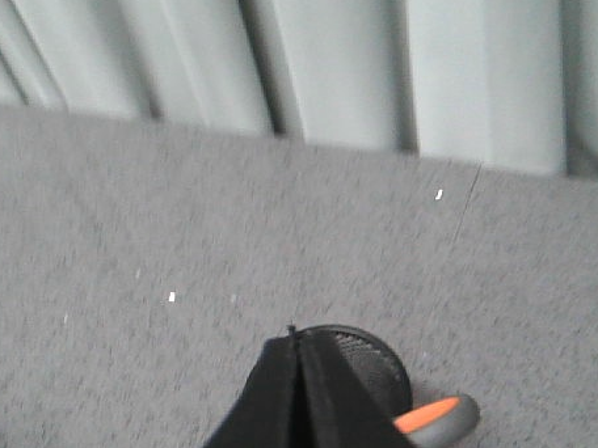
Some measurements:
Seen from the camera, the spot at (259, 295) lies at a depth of 513 mm.
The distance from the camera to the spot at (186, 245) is 568 mm.
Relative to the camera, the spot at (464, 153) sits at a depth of 587 mm.
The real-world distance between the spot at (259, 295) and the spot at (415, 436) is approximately 276 mm.
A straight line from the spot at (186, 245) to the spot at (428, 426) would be 356 mm long.
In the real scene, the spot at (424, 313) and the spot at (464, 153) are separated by 183 mm, point to point.
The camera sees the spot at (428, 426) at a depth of 250 mm.
